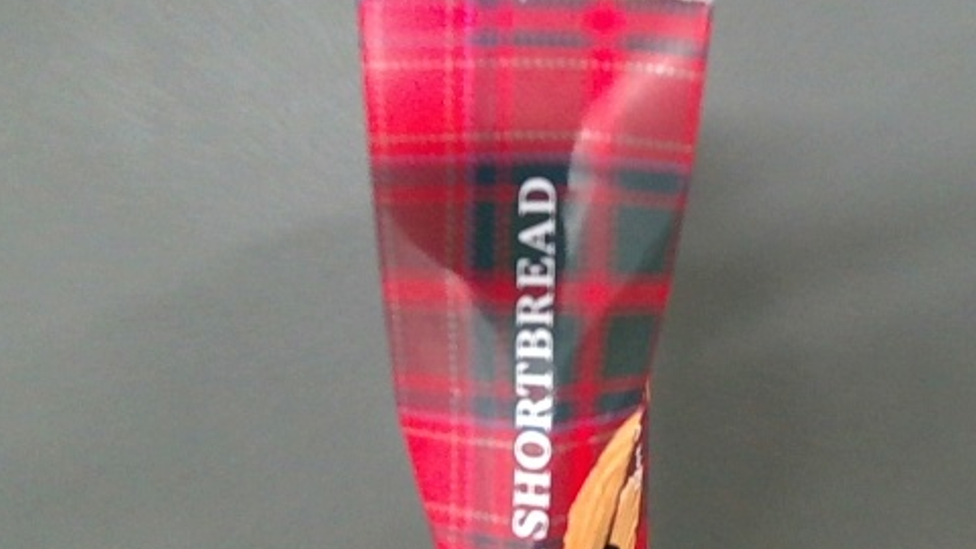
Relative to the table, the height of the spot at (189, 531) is 0.000 m.
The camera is 0.292 m above the table.
